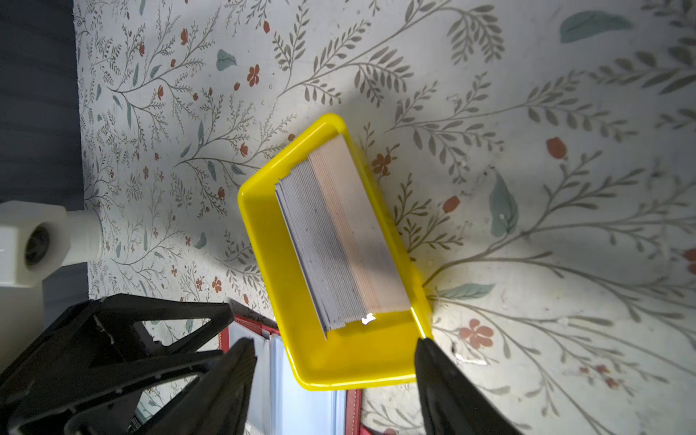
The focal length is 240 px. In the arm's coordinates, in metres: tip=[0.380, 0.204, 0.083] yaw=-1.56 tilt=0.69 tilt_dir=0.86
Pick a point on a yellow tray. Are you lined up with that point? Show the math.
Yellow tray: pixel (363, 355)
Where the gripper would land if it went straight down: (369, 323)
Error right in the picture ≈ -0.013 m
Error up in the picture ≈ -0.030 m
Picture right, in the arm's axes = (cos(yaw), sin(yaw)) = (cos(-1.56), sin(-1.56)) = (0.011, -1.000)
Picture up, in the arm's axes = (-sin(yaw), cos(yaw)) = (1.000, 0.011)
Move = error right × picture right + error up × picture up = -0.013 × (0.011, -1.000) + (-0.030) × (1.000, 0.011) = (-0.030, 0.013) m
Goal = tip + move = (0.380, 0.204) + (-0.030, 0.013) = (0.350, 0.217) m
Length of the move = √((-0.030)² + 0.013²) = 0.033 m
Lined up (within 0.02 m)? 0.033 ≥ 0.02, so no
